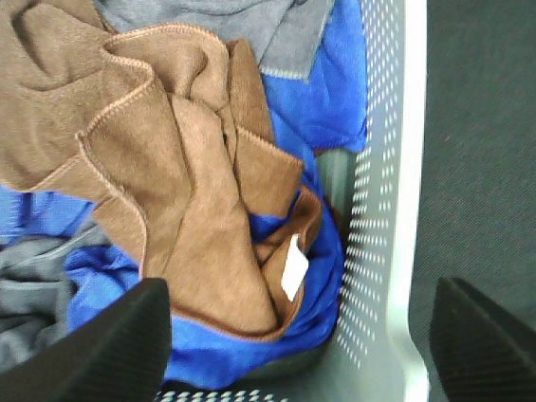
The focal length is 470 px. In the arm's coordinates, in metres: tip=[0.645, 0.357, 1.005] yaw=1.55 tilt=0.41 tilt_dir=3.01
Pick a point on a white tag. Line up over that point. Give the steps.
White tag: at (296, 265)
Going straight down, the gripper lands at: (281, 249)
Error right in the picture ≈ 0.009 m
Error up in the picture ≈ -0.009 m
Picture right, in the arm's axes = (cos(yaw), sin(yaw)) = (cos(1.55), sin(1.55)) = (0.021, 1.000)
Picture up, in the arm's axes = (-sin(yaw), cos(yaw)) = (-1.000, 0.021)
Move = error right × picture right + error up × picture up = 0.009 × (0.021, 1.000) + (-0.009) × (-1.000, 0.021) = (0.009, 0.009) m
Target = tip + move = (0.645, 0.357) + (0.009, 0.009) = (0.654, 0.366) m
Length of the move = √(0.009² + 0.009²) = 0.013 m
Lined up before the move (within 0.02 m)? 0.013 < 0.02, so yes
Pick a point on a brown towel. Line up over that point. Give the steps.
Brown towel: at (144, 123)
Going straight down, the gripper lands at: (281, 249)
Error right in the picture ≈ -0.078 m
Error up in the picture ≈ 0.071 m
Picture right, in the arm's axes = (cos(yaw), sin(yaw)) = (cos(1.55), sin(1.55)) = (0.021, 1.000)
Picture up, in the arm's axes = (-sin(yaw), cos(yaw)) = (-1.000, 0.021)
Move = error right × picture right + error up × picture up = -0.078 × (0.021, 1.000) + 0.071 × (-1.000, 0.021) = (-0.073, -0.077) m
Target = tip + move = (0.645, 0.357) + (-0.073, -0.077) = (0.572, 0.280) m
Length of the move = √((-0.073)² + (-0.077)²) = 0.106 m
Lined up before the move (within 0.02 m)? 0.106 ≥ 0.02, so no
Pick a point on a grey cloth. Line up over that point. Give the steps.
Grey cloth: at (36, 290)
Going straight down, the gripper lands at: (281, 249)
Error right in the picture ≈ -0.159 m
Error up in the picture ≈ -0.031 m
Picture right, in the arm's axes = (cos(yaw), sin(yaw)) = (cos(1.55), sin(1.55)) = (0.021, 1.000)
Picture up, in the arm's axes = (-sin(yaw), cos(yaw)) = (-1.000, 0.021)
Move = error right × picture right + error up × picture up = -0.159 × (0.021, 1.000) + (-0.031) × (-1.000, 0.021) = (0.028, -0.160) m
Target = tip + move = (0.645, 0.357) + (0.028, -0.160) = (0.673, 0.197) m
Length of the move = √(0.028² + (-0.160)²) = 0.162 m
Lined up before the move (within 0.02 m)? 0.162 ≥ 0.02, so no
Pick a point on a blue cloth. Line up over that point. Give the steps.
Blue cloth: at (321, 109)
Going straight down, the gripper lands at: (281, 249)
Error right in the picture ≈ 0.029 m
Error up in the picture ≈ 0.101 m
Picture right, in the arm's axes = (cos(yaw), sin(yaw)) = (cos(1.55), sin(1.55)) = (0.021, 1.000)
Picture up, in the arm's axes = (-sin(yaw), cos(yaw)) = (-1.000, 0.021)
Move = error right × picture right + error up × picture up = 0.029 × (0.021, 1.000) + 0.101 × (-1.000, 0.021) = (-0.100, 0.031) m
Target = tip + move = (0.645, 0.357) + (-0.100, 0.031) = (0.545, 0.388) m
Length of the move = √((-0.100)² + 0.031²) = 0.105 m
Lined up before the move (within 0.02 m)? 0.105 ≥ 0.02, so no
